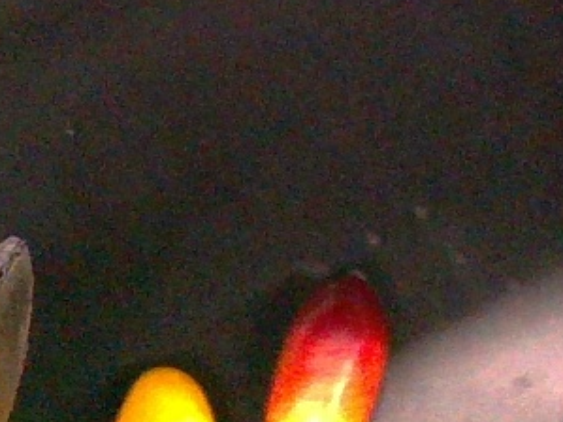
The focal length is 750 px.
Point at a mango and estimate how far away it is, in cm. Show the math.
Pixel: (330, 375)
Endpoints: (276, 367), (379, 397)
Size in the image = √((379 − 276)² + (397 − 367)²) = 107 px
Physical size ≈ 6.0 cm
Depth = focal length × physical size ÷ size in the image = 750 × 6.0 ÷ 107 = 42.1 cm
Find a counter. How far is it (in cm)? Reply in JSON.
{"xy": [164, 57], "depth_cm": 64.0}
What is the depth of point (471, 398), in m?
0.44
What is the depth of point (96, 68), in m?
0.64
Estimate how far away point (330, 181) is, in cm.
54.2
